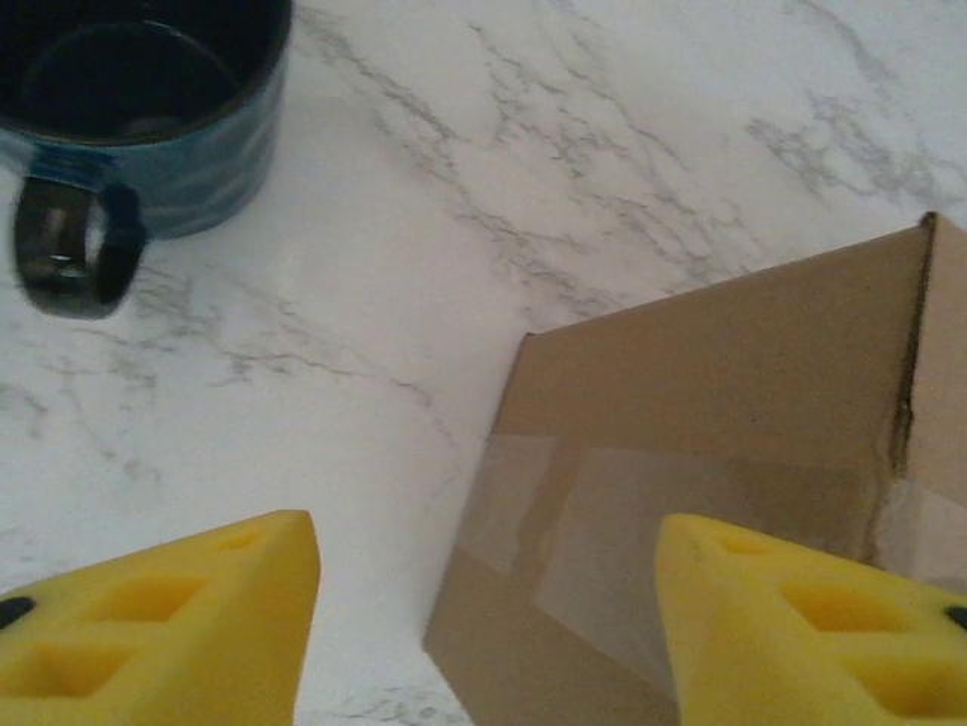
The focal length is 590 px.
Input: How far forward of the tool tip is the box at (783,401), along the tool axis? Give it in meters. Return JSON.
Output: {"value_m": 0.035}
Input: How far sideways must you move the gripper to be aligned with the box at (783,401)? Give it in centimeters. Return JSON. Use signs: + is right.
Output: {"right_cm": 6.1}
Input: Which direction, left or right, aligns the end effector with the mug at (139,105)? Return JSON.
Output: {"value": "left"}
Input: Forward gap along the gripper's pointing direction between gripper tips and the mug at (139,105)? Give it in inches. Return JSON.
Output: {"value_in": 6.0}
